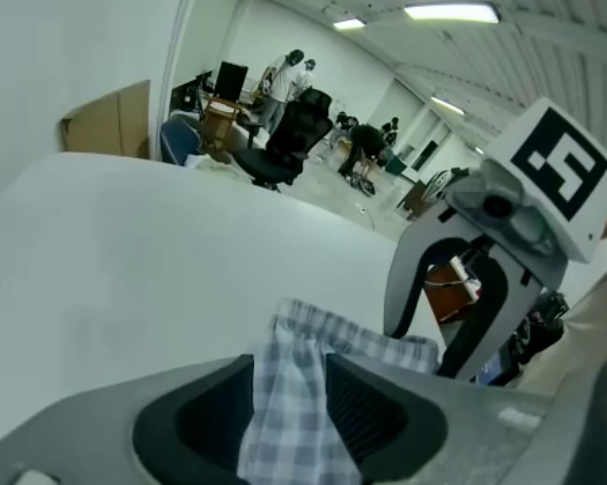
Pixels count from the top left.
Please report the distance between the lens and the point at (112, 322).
Depth: 10.5 centimeters.
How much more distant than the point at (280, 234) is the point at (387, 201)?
The point at (387, 201) is farther by 360.7 centimeters.
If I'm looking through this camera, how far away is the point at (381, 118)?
I'd estimate 479.7 centimeters.
